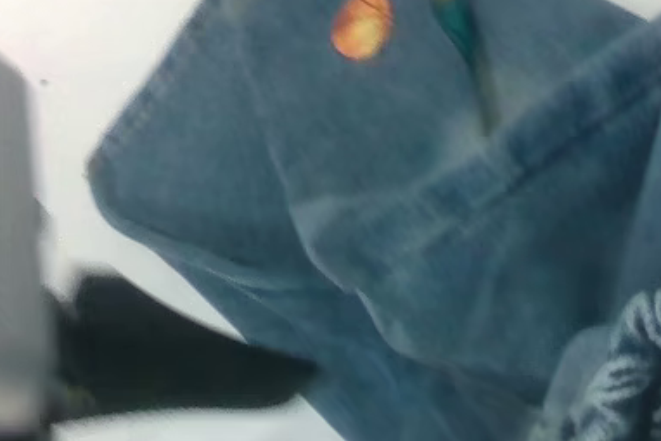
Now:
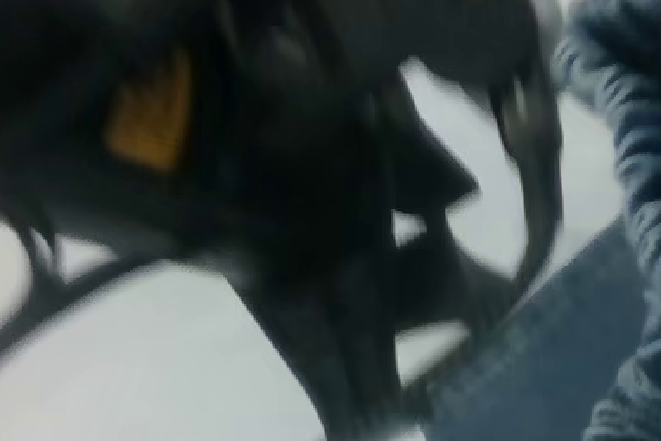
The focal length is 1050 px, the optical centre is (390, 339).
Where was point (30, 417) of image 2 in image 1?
out of view
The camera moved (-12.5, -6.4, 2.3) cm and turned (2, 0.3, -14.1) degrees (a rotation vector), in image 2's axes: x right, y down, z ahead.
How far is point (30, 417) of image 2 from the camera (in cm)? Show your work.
Match in image 1: out of view, so can't triangulate
Depth ≈ 59.1 cm
